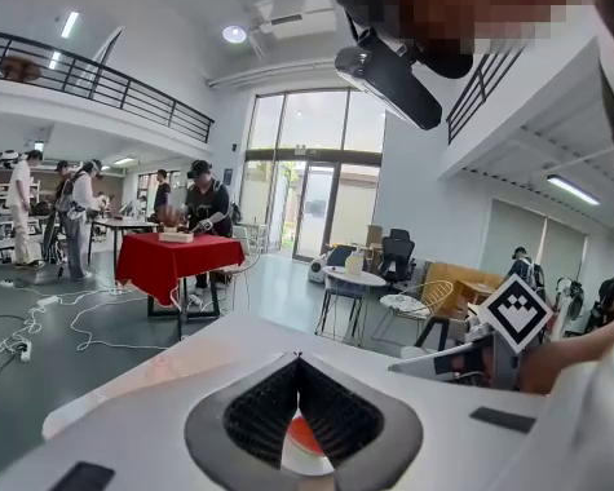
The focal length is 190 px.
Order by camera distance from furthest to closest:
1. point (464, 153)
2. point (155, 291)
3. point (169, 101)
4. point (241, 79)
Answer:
1. point (241, 79)
2. point (169, 101)
3. point (464, 153)
4. point (155, 291)

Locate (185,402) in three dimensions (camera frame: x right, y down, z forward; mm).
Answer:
(-225, 293, 264)

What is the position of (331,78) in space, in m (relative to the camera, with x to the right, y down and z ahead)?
(0.606, -3.878, 3.818)

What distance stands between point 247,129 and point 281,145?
105.3 cm

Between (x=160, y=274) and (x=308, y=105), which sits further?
(x=308, y=105)

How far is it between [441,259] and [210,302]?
4045 millimetres

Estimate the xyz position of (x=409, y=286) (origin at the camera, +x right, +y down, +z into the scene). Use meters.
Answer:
(2.006, 0.777, 3.587)

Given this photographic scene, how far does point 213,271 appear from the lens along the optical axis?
156.6cm

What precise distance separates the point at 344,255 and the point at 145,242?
6.031ft

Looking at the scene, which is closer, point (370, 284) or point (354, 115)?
point (370, 284)

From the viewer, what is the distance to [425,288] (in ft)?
11.478

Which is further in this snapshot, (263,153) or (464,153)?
(263,153)

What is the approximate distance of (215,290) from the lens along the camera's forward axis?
1594mm

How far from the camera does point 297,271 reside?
147.23 inches

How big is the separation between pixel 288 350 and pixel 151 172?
778.2cm

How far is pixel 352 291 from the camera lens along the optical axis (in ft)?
5.743

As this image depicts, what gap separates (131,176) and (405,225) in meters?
8.807

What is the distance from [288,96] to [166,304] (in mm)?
5520

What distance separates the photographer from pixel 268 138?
4.701 metres

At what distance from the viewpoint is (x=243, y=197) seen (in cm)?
490.4

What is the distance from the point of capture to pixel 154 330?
1.234 meters

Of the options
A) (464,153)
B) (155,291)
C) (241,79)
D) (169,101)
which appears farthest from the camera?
(241,79)

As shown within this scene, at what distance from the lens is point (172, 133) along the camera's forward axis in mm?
3608
